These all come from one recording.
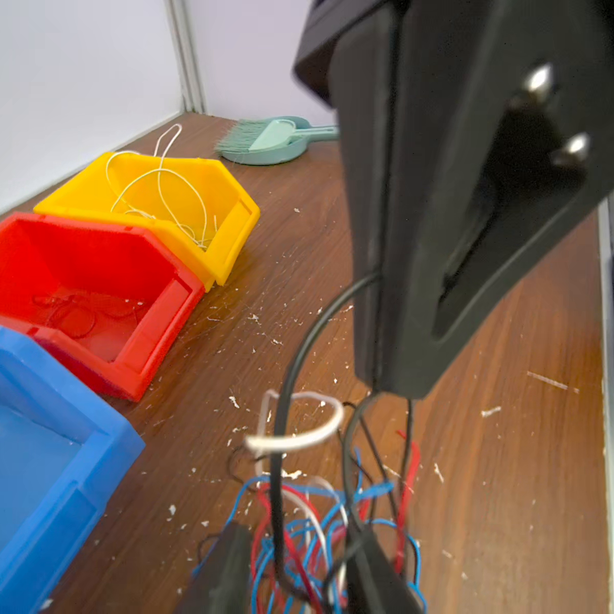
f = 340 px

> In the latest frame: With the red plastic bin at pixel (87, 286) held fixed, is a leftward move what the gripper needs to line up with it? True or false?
True.
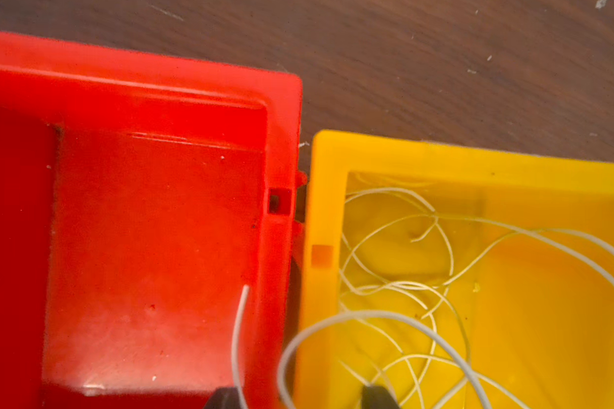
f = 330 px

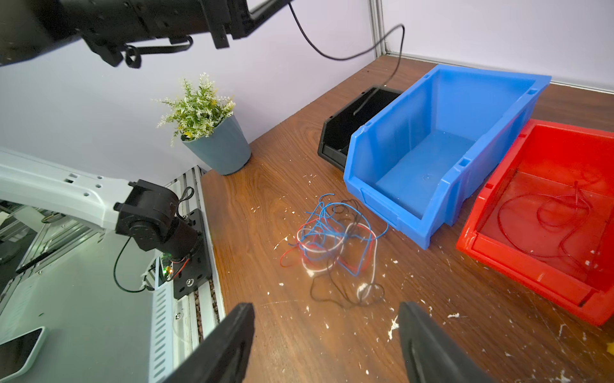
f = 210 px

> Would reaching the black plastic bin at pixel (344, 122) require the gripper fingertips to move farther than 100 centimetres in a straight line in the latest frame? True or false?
False.
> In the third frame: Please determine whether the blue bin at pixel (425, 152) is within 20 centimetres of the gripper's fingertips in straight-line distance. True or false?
False.
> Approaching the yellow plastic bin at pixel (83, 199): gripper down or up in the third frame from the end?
up
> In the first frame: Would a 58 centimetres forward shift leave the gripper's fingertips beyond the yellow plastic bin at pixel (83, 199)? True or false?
True.
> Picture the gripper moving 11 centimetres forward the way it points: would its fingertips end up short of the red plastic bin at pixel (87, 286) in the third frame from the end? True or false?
True.
